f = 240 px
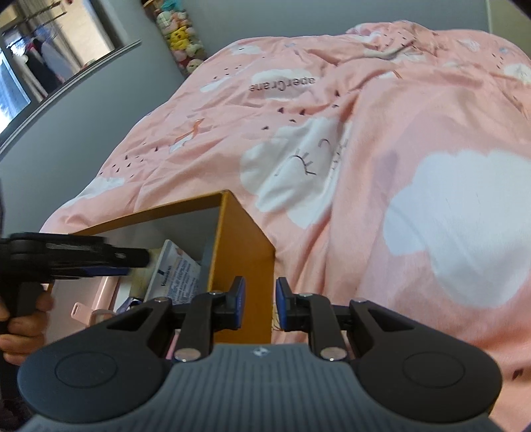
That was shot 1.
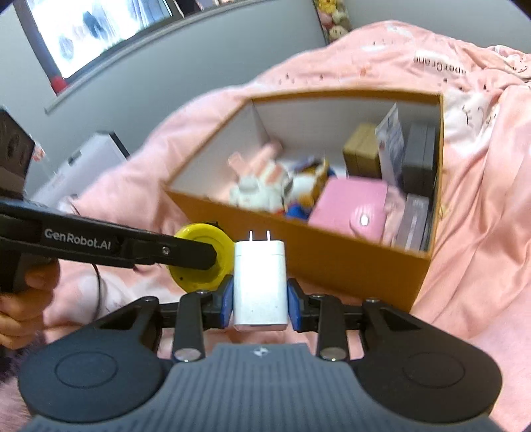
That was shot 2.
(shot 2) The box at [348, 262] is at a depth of 18 centimeters.
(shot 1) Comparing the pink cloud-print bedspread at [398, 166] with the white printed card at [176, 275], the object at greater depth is the white printed card.
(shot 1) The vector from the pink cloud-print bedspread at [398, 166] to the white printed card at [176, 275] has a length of 21 centimeters.
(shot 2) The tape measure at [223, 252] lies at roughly 19 centimeters from the camera.
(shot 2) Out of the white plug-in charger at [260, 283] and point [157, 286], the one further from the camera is point [157, 286].
